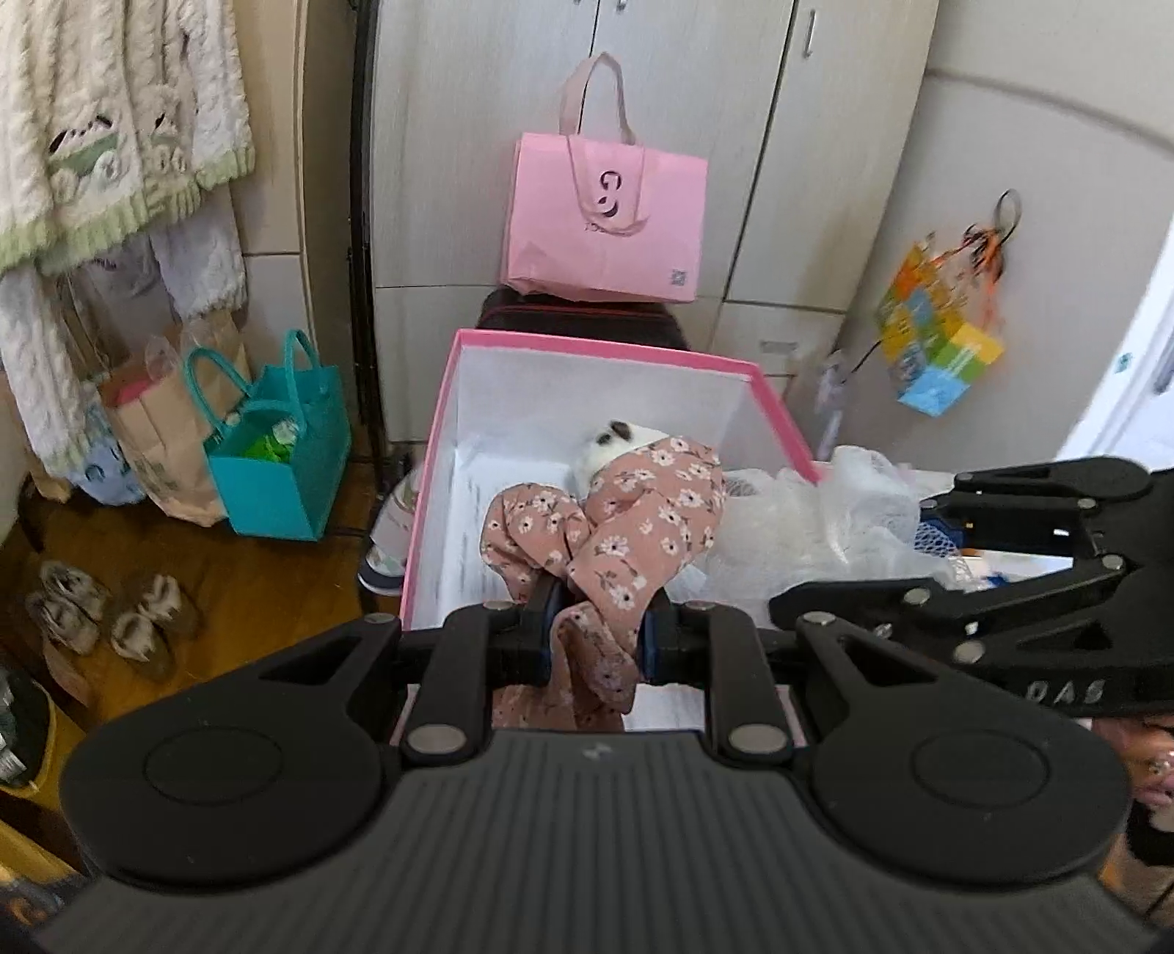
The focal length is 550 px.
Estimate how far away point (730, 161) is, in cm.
89.7
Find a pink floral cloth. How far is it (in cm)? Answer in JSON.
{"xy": [650, 511], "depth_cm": 13.8}
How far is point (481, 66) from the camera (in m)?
0.71
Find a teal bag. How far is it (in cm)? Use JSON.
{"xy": [271, 498], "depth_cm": 79.0}
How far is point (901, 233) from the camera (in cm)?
99.4
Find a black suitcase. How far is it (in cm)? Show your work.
Location: (633, 323)
Edges: (482, 306), (679, 328)
Size in the image = sqrt((679 - 482)**2 + (328 - 306)**2) = 198 px
Real size ~ 34.3 cm
Depth = focal length * real size / size in the image = 550 * 34.3 / 198 = 95.3 cm
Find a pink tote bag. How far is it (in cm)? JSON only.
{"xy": [605, 220], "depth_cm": 82.2}
